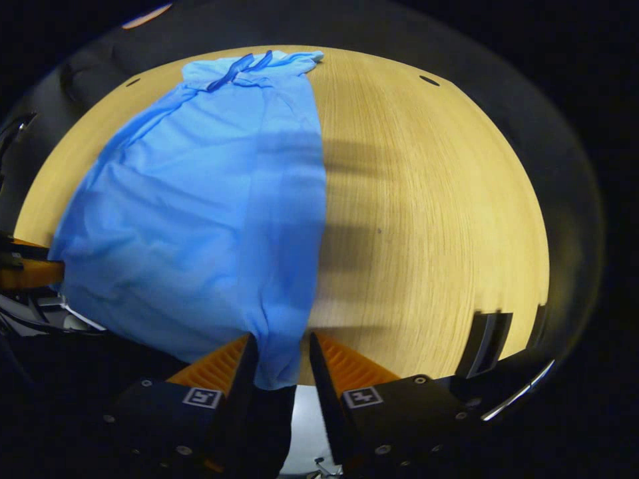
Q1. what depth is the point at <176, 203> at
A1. 5.5 inches

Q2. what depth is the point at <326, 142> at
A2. 7.4 inches

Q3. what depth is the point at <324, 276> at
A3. 5.8 inches

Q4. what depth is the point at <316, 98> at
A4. 8.5 inches

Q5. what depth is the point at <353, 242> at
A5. 6.2 inches

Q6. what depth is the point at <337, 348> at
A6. 4.5 inches

